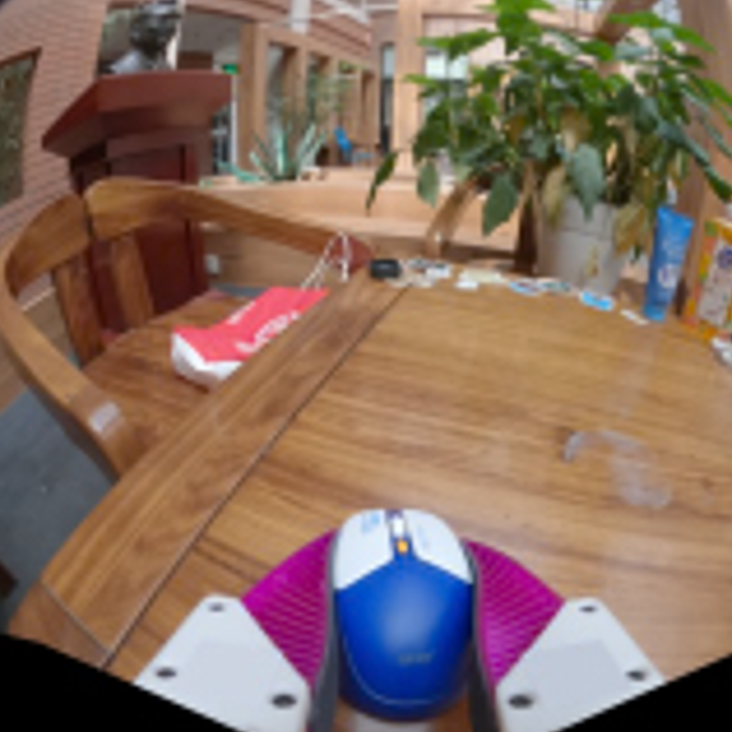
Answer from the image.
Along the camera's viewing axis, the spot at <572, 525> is 203 millimetres out.
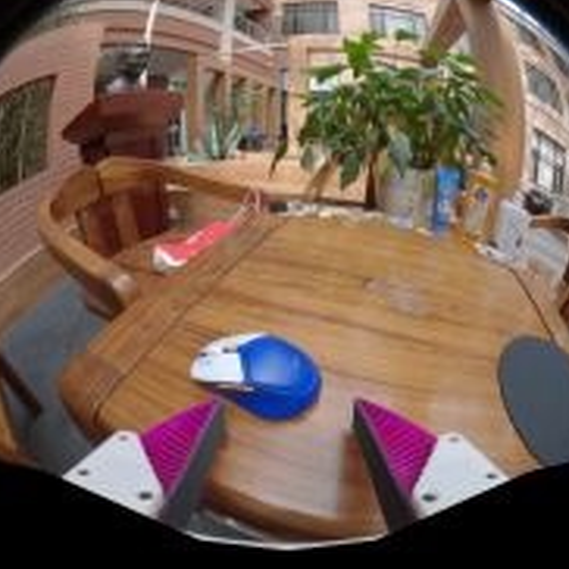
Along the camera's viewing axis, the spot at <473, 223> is 518 millimetres out.
